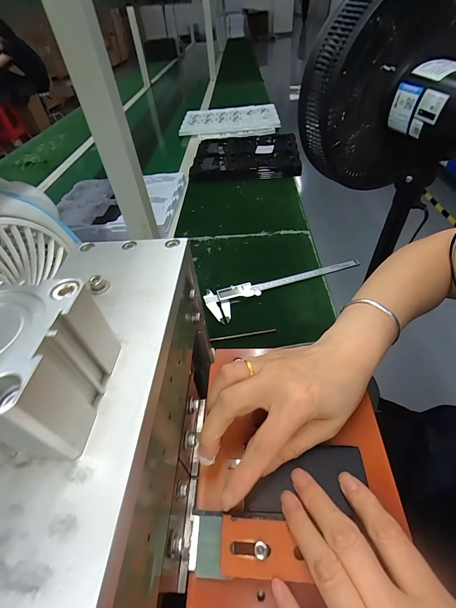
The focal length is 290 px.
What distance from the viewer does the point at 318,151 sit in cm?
55.1

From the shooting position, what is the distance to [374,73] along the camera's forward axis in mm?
496

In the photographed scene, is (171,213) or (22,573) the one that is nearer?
(22,573)

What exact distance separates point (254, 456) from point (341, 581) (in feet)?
0.231

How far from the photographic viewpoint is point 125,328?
146mm

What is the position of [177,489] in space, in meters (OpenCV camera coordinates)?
(-0.031, 0.116, 0.181)

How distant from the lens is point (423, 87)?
0.436m

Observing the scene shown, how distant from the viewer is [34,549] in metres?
0.087

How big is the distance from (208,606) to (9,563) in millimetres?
142

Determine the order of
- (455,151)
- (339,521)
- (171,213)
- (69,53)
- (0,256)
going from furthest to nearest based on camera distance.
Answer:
(171,213), (455,151), (69,53), (0,256), (339,521)

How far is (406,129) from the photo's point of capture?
480 millimetres

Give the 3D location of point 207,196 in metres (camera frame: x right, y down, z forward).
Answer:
(-0.053, -0.277, 0.751)

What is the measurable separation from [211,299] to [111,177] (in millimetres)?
240

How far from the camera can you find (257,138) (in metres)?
0.989

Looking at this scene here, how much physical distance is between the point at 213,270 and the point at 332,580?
464 millimetres

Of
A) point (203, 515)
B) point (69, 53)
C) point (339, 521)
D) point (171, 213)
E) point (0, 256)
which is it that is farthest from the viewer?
point (171, 213)

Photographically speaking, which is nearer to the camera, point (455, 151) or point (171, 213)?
point (455, 151)

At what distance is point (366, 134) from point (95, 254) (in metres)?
0.537

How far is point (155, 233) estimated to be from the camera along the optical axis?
50.5cm

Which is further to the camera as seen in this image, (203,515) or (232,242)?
(232,242)

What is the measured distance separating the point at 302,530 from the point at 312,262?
0.464 metres

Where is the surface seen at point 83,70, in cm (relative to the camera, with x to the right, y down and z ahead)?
(-17.0, -27.5, 34.2)

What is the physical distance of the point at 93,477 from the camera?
100 millimetres
